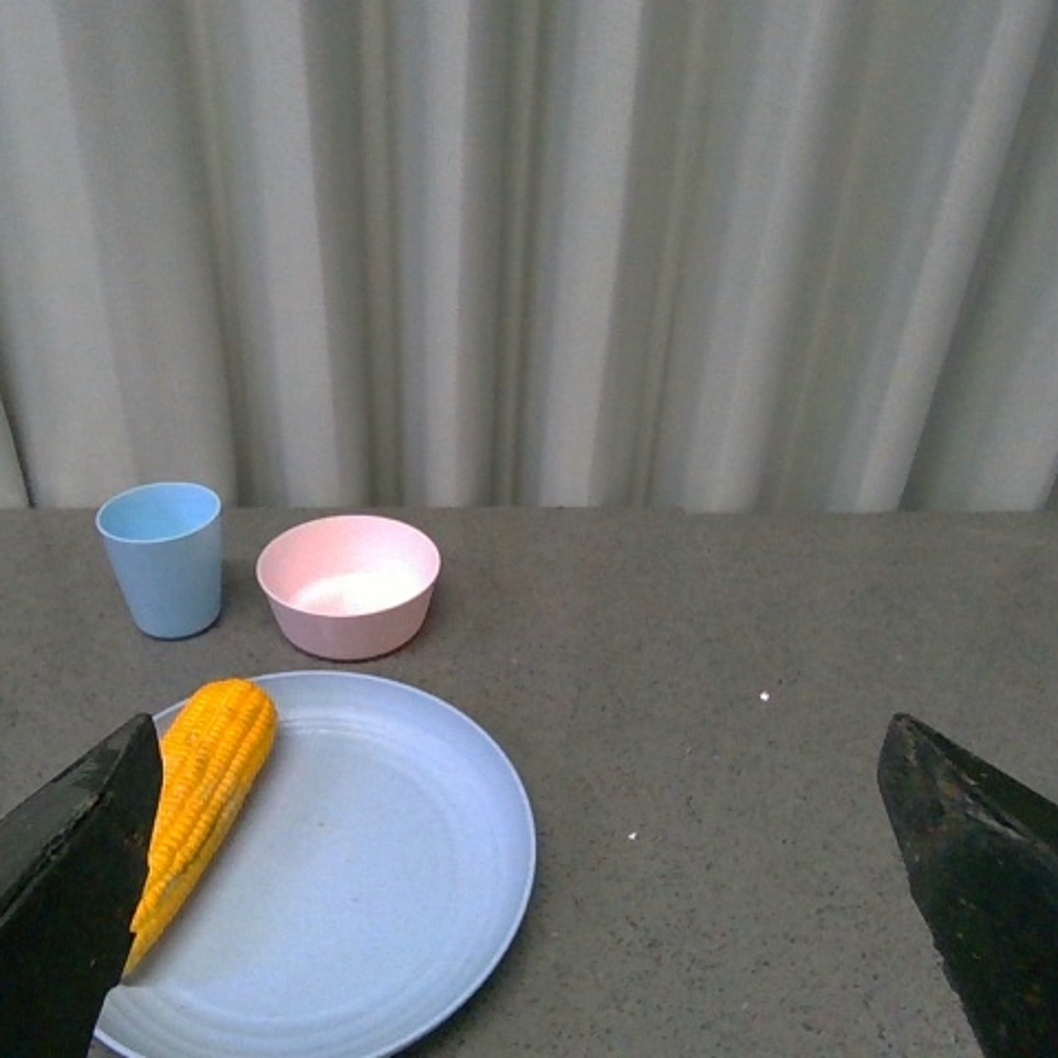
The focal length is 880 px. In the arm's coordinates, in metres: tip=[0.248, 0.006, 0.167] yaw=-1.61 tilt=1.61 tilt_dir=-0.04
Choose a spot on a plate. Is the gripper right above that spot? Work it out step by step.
Plate: at (358, 902)
Going straight down, the gripper lands: below the picture
Error right in the picture ≈ -0.047 m
Error up in the picture ≈ 0.195 m
Picture right, in the arm's axes = (cos(yaw), sin(yaw)) = (cos(-1.61), sin(-1.61)) = (-0.039, -0.999)
Picture up, in the arm's axes = (-sin(yaw), cos(yaw)) = (0.999, -0.039)
Move = error right × picture right + error up × picture up = -0.047 × (-0.039, -0.999) + 0.195 × (0.999, -0.039) = (0.197, 0.039) m
New position = tip + move = (0.248, 0.006) + (0.197, 0.039) = (0.445, 0.045) m
Distance to move = √(0.197² + 0.039²) = 0.201 m
Lined up (within 0.02 m)? 0.201 ≥ 0.02, so no
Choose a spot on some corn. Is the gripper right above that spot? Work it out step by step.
Corn: at (217, 743)
Going straight down, the gripper lands: below the picture
Error right in the picture ≈ -0.117 m
Error up in the picture ≈ 0.250 m
Picture right, in the arm's axes = (cos(yaw), sin(yaw)) = (cos(-1.61), sin(-1.61)) = (-0.039, -0.999)
Picture up, in the arm's axes = (-sin(yaw), cos(yaw)) = (0.999, -0.039)
Move = error right × picture right + error up × picture up = -0.117 × (-0.039, -0.999) + 0.250 × (0.999, -0.039) = (0.254, 0.107) m
New position = tip + move = (0.248, 0.006) + (0.254, 0.107) = (0.502, 0.113) m
Distance to move = √(0.254² + 0.107²) = 0.276 m
Lined up (within 0.02 m)? 0.276 ≥ 0.02, so no
